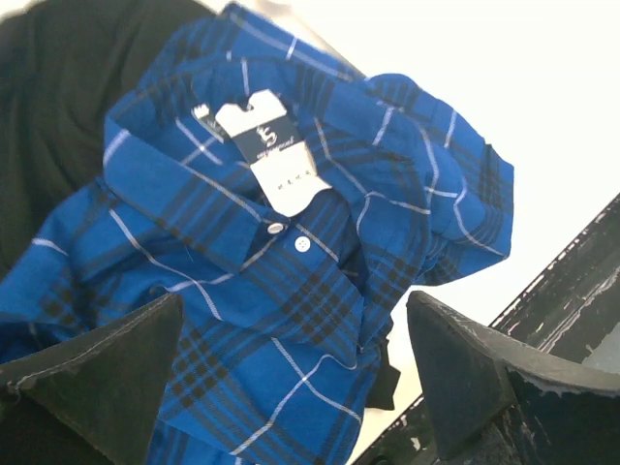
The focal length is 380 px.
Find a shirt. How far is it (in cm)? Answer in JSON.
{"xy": [292, 300], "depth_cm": 27.2}
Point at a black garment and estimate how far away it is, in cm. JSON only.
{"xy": [72, 53], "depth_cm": 29.5}
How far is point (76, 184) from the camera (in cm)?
29.6
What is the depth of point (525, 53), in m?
0.410
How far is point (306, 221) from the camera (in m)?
0.293
